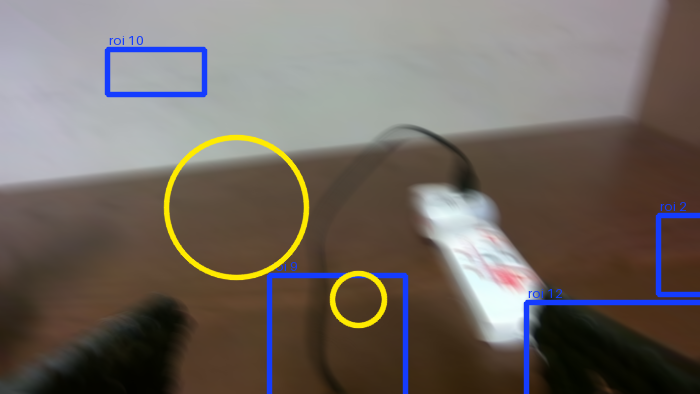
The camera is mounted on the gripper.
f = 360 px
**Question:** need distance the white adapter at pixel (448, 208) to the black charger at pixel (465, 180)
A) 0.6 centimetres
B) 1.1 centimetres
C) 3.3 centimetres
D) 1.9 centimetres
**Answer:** C) 3.3 centimetres

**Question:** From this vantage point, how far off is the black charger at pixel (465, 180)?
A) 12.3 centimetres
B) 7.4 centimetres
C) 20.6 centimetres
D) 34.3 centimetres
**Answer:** D) 34.3 centimetres

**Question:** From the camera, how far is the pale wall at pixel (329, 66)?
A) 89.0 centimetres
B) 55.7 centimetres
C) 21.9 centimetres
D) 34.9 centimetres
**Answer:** B) 55.7 centimetres

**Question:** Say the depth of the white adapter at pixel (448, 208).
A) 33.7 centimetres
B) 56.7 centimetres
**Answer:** A) 33.7 centimetres

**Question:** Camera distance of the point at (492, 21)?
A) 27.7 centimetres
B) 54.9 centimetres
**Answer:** B) 54.9 centimetres

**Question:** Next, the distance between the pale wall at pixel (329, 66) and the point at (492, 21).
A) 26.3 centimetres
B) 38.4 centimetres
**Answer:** A) 26.3 centimetres

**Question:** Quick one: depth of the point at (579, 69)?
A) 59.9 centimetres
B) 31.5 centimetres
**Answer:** A) 59.9 centimetres

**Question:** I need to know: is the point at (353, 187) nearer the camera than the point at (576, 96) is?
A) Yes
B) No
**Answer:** A) Yes

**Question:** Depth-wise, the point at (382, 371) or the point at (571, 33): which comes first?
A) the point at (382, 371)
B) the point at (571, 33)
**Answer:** A) the point at (382, 371)

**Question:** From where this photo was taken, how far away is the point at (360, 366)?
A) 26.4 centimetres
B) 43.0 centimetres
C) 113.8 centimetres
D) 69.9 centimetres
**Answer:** A) 26.4 centimetres

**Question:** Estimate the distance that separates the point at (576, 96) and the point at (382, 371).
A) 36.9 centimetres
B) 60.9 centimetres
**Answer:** B) 60.9 centimetres

